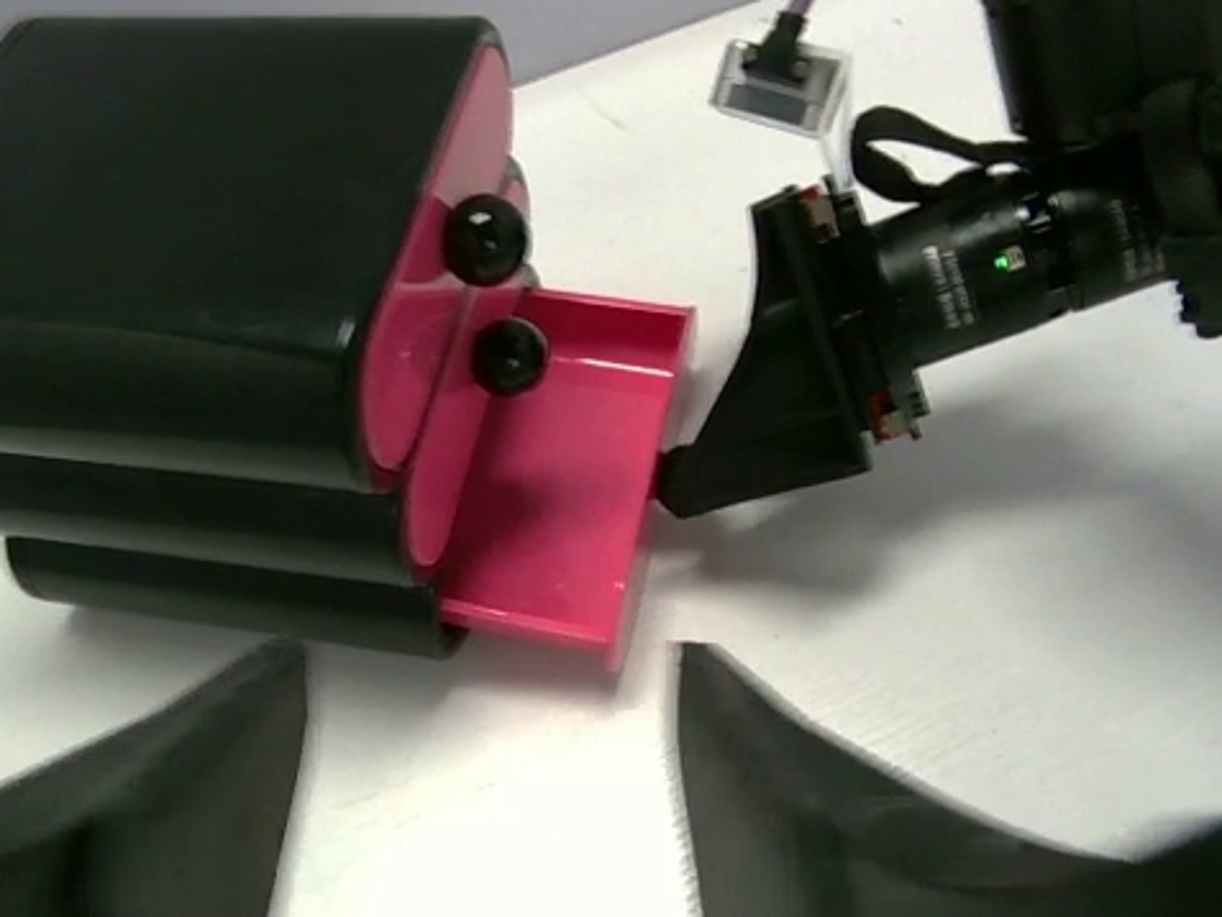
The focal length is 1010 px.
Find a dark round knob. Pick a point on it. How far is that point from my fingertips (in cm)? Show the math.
Where the fingertips would meet: at (487, 663), depth ≈ 14.9 cm
Dark round knob: at (488, 239), depth ≈ 32.9 cm
Ahead = object depth - fingertip depth = 32.9 - 14.9 = 18.0 cm
Right of the fingertips ≈ -0.6 cm
Down from the fingertips ≈ -11.8 cm
Distance = √(ahead² + right² + down²) = √(18.0² + (-0.6)² + (-11.8)²) = 21.5 cm
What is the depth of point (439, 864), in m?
0.383
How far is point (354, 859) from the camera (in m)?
0.388
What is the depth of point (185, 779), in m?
0.097
